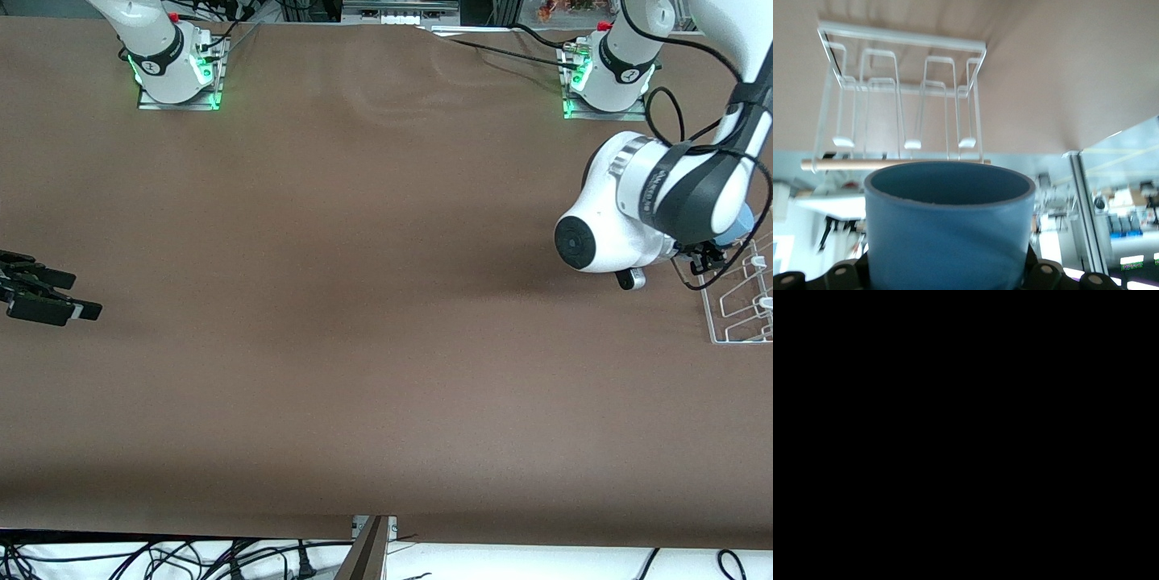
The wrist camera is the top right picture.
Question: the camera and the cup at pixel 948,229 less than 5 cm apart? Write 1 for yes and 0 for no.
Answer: 0

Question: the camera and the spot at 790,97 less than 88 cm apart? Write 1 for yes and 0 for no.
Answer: 1

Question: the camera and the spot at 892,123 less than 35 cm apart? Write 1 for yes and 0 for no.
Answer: 0

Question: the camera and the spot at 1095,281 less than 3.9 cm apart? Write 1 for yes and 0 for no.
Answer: 0

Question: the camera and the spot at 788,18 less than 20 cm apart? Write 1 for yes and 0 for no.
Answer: 0

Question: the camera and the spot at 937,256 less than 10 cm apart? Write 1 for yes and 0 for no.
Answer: 1

